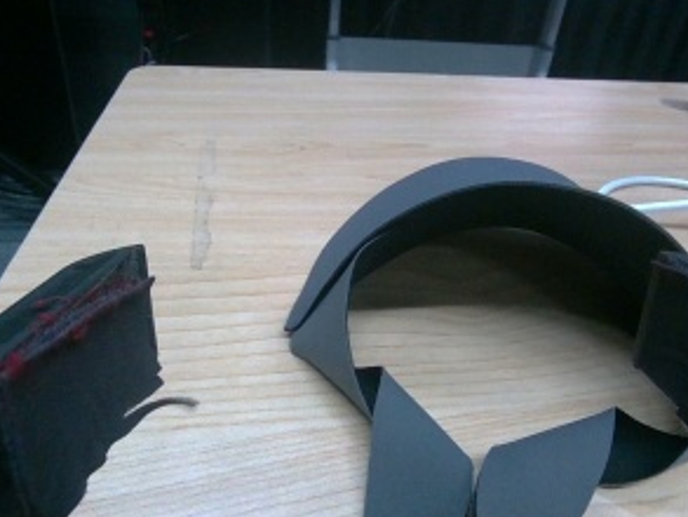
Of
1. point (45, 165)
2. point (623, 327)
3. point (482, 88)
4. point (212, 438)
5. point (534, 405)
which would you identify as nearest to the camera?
point (212, 438)

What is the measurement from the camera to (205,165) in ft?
1.046

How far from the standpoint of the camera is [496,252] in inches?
10.21

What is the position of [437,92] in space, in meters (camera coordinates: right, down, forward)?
(0.090, -0.159, 0.486)

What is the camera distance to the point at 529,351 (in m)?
0.204

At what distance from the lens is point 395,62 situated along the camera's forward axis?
5.730 feet

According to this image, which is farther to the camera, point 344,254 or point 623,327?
point 623,327

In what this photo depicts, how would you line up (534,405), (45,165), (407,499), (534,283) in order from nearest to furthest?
(407,499) < (534,405) < (534,283) < (45,165)

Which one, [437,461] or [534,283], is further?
[534,283]

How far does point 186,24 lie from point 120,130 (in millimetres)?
1697

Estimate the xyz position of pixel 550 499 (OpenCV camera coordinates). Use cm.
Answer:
(5.1, 6.0, 12.6)

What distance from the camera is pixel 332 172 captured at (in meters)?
0.323

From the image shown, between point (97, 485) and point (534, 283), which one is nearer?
point (97, 485)

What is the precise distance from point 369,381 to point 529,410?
58mm

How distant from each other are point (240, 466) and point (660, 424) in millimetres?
145

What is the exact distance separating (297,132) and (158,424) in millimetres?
255

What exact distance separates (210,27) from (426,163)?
1650mm

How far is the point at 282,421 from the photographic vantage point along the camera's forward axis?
168 millimetres

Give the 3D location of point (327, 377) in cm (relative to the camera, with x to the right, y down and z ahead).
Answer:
(-0.6, 4.2, 18.1)

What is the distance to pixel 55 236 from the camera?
0.246 m

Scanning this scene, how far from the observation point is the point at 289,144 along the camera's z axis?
0.356m

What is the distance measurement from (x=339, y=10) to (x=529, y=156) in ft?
4.716

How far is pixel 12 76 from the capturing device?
4.202 ft
